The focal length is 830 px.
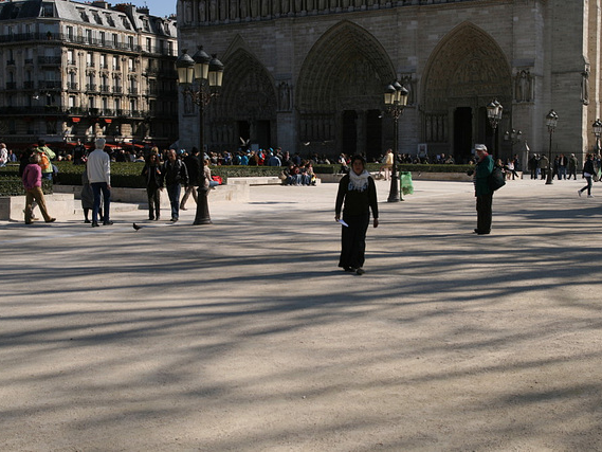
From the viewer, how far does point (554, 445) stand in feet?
13.8

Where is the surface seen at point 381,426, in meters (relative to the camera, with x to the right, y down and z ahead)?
(0.44, 1.09, 4.52)

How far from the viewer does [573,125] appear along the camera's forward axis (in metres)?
43.4

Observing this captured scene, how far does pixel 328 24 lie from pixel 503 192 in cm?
2374

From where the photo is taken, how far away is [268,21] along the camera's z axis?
50.5 m

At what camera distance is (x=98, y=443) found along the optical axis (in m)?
4.31

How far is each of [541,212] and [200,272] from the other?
1112 centimetres

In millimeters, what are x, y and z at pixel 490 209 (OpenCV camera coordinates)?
(3172, -284, 13826)

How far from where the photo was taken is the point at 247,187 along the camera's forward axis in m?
23.0

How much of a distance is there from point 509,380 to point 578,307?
265 centimetres

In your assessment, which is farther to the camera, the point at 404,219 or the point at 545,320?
the point at 404,219

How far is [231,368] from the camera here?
5.64 meters

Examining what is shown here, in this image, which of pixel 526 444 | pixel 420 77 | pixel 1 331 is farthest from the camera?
pixel 420 77

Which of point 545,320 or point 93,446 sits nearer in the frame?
point 93,446

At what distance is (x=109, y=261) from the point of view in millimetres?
10884

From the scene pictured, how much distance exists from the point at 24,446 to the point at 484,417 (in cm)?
247

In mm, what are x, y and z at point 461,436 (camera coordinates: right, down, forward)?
(846, 1107, 4344)

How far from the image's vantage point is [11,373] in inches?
219

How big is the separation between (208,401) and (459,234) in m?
9.73

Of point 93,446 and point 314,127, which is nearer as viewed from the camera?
point 93,446

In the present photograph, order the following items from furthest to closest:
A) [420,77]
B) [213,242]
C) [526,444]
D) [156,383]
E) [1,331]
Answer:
[420,77] → [213,242] → [1,331] → [156,383] → [526,444]

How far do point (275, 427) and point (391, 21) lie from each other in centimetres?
4369

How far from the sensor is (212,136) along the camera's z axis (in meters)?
54.9
